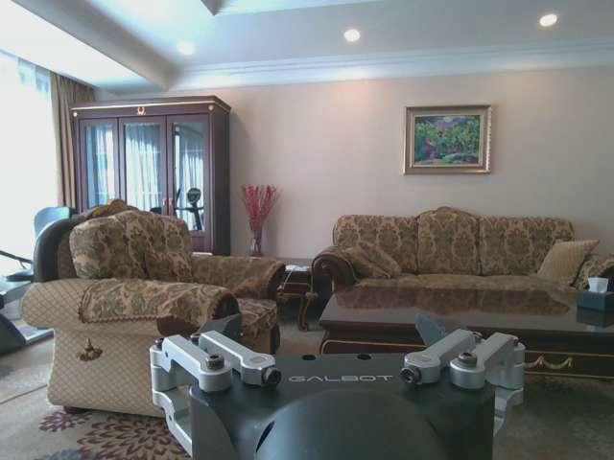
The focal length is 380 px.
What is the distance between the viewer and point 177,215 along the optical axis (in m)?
3.622

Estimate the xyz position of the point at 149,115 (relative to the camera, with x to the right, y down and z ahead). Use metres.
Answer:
(-1.519, -1.142, 3.584)

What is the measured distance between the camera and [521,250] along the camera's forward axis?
315.0 centimetres

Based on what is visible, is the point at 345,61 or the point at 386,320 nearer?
the point at 386,320

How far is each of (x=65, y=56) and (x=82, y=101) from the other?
0.882 metres

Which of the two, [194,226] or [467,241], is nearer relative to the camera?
[467,241]

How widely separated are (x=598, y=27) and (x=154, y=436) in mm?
4236

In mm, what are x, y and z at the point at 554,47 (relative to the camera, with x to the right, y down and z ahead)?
(2188, -1668, 3321)

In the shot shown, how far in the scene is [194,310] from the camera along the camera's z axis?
1.490 metres

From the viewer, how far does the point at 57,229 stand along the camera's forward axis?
5.639 ft

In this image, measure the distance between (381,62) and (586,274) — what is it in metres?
2.500

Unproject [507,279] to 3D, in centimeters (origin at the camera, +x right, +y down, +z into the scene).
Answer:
(155.9, 34.9, 294.8)

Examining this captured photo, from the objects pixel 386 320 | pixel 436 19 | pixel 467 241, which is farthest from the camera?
pixel 467 241

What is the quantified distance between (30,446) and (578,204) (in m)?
4.185

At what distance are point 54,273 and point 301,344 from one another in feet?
5.473

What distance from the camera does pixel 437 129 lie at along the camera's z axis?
353.9 cm

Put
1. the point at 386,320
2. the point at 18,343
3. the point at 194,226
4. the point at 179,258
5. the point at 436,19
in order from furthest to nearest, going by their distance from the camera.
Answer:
the point at 194,226
the point at 436,19
the point at 18,343
the point at 179,258
the point at 386,320

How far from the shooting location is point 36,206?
3.489m

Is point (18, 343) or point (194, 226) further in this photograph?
point (194, 226)

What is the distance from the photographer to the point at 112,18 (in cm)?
292.6

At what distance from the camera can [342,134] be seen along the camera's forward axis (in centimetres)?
370.6

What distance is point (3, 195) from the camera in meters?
3.188

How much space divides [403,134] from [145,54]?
2552mm
